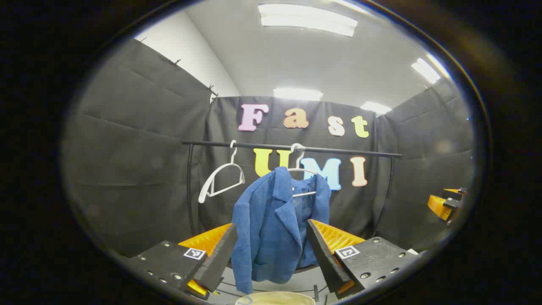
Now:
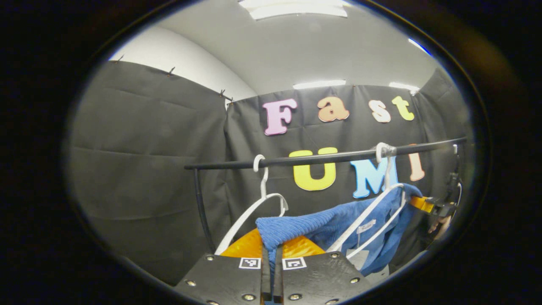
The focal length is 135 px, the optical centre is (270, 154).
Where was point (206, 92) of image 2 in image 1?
[198, 85]
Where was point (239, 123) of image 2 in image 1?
[219, 116]
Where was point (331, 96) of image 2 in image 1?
[298, 108]
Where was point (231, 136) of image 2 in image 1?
[210, 127]
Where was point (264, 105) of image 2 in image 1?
[242, 105]
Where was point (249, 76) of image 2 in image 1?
[238, 74]
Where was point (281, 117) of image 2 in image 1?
[254, 118]
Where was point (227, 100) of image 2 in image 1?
[212, 94]
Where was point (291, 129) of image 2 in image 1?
[259, 129]
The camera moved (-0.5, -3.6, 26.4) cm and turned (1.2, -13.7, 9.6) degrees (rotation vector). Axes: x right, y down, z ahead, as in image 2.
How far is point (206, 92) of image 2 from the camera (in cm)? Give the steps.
In image 1: (198, 85)
Lens distortion: too large to triangulate
Depth by eye ≈ 105.5 cm
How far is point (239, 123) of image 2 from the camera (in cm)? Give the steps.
In image 1: (219, 116)
Lens distortion: too large to triangulate
Depth by eye ≈ 113.1 cm
